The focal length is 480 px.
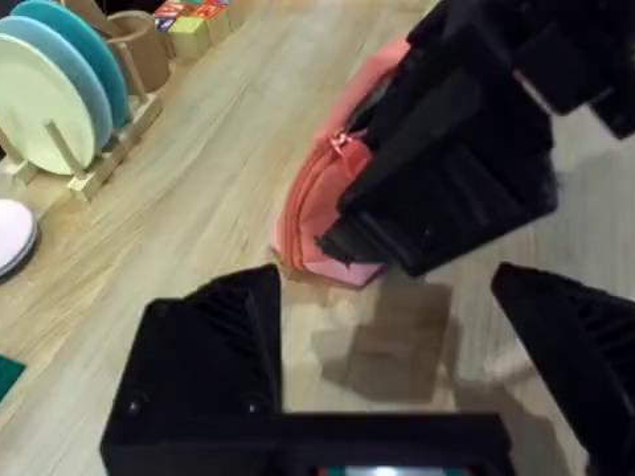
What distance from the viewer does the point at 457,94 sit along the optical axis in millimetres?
159

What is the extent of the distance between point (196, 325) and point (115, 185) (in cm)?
26.9

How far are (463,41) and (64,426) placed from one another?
28.3cm

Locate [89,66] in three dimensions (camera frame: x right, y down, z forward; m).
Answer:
(-0.167, -0.125, 0.342)

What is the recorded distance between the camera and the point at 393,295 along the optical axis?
0.32 meters

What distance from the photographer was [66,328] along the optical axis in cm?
31.0

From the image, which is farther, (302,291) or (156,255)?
(156,255)

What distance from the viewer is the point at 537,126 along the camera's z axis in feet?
0.51

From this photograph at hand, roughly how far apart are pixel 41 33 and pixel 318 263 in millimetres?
255

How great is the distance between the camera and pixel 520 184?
0.15 metres

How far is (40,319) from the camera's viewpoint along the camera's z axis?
0.32 metres

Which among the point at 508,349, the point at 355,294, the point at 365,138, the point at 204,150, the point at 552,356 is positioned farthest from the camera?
the point at 204,150

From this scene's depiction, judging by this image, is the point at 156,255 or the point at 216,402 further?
the point at 156,255

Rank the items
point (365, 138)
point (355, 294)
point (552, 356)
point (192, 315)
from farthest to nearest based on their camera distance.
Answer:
1. point (355, 294)
2. point (365, 138)
3. point (192, 315)
4. point (552, 356)

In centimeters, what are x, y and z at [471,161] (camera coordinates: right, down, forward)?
(4.6, -2.3, 15.0)

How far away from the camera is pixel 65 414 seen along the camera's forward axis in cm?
27.4

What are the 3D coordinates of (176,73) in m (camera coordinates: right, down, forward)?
(-0.147, -0.172, 0.494)

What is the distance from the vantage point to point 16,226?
0.35 m

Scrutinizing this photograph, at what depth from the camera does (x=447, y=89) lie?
163 mm

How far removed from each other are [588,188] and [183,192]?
30.5cm

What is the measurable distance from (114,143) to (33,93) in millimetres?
73

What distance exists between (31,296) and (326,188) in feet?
0.74

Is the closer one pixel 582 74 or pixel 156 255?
pixel 582 74
